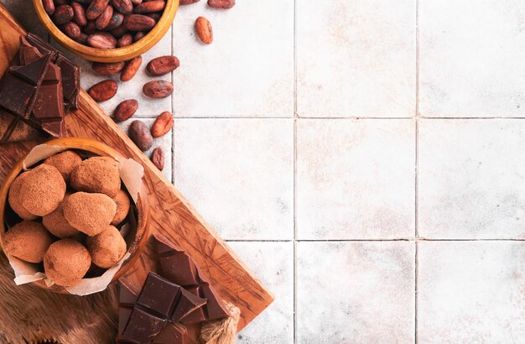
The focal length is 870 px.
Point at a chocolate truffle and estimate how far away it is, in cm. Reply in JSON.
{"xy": [89, 212], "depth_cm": 55.7}
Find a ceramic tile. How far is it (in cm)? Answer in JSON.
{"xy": [356, 179], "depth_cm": 74.3}
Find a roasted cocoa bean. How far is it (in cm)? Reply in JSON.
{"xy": [107, 68], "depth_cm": 70.7}
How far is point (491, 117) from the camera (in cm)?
74.6
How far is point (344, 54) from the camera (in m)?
0.736
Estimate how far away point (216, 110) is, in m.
0.733
